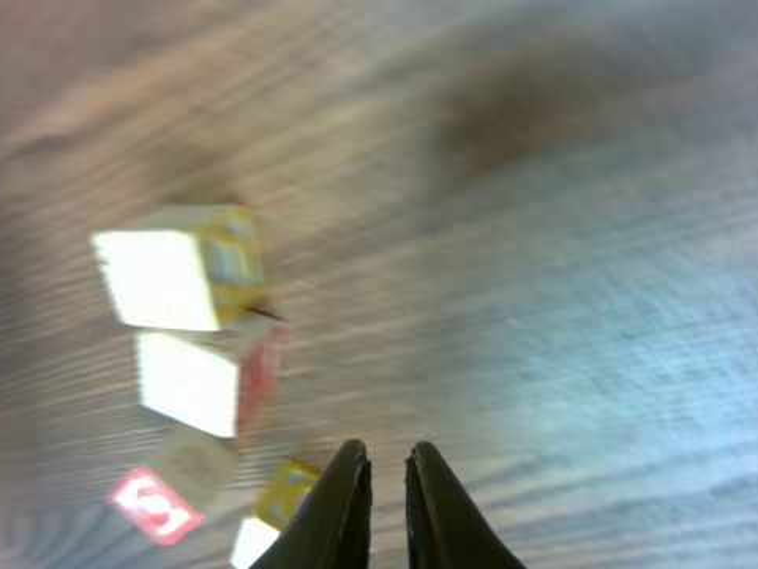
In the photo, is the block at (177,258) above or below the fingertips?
above
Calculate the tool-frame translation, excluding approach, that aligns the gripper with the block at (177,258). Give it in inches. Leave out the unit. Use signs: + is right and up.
-2.2, 0.8
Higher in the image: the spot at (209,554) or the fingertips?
the fingertips
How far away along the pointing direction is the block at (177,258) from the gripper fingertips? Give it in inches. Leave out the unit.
2.2
